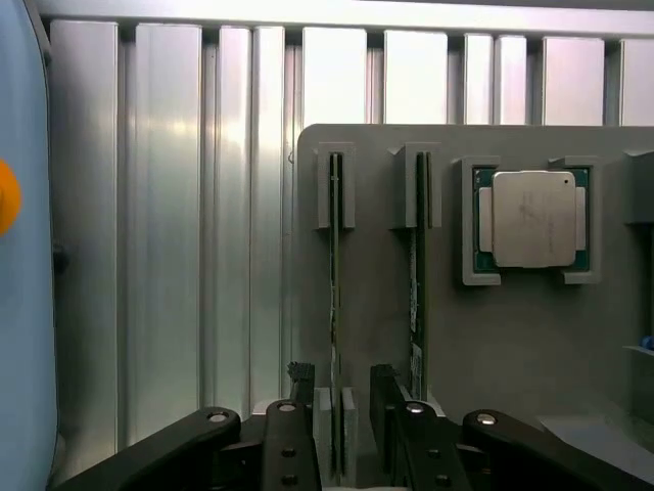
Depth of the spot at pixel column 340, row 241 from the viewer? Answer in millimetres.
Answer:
around 188 millimetres
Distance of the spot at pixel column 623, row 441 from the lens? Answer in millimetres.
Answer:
around 176 millimetres
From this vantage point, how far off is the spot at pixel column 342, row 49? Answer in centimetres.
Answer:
around 19.5 centimetres
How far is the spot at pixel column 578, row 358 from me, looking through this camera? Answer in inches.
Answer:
around 7.6 inches
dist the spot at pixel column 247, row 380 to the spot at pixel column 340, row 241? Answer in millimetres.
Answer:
around 82 millimetres
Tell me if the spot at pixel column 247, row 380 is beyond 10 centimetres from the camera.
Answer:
yes
